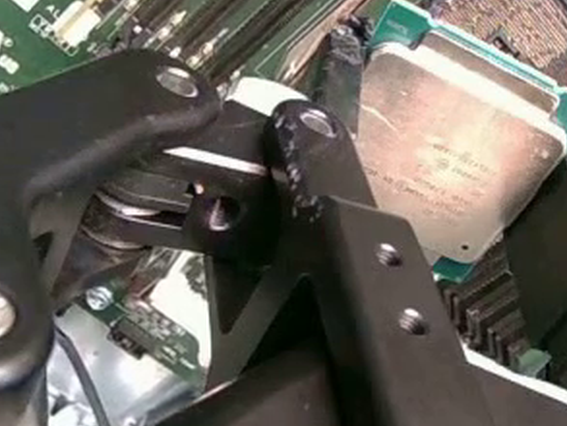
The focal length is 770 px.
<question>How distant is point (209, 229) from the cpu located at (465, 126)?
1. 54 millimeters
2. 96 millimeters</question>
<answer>1. 54 millimeters</answer>
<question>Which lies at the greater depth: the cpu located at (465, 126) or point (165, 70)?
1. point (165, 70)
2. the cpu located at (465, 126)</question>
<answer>2. the cpu located at (465, 126)</answer>
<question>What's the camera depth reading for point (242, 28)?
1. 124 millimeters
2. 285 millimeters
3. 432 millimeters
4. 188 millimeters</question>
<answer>4. 188 millimeters</answer>
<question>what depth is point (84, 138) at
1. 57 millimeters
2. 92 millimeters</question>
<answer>2. 92 millimeters</answer>
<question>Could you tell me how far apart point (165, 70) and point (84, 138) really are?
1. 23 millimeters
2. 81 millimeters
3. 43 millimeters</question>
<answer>1. 23 millimeters</answer>
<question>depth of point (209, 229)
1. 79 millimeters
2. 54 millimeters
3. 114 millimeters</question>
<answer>3. 114 millimeters</answer>
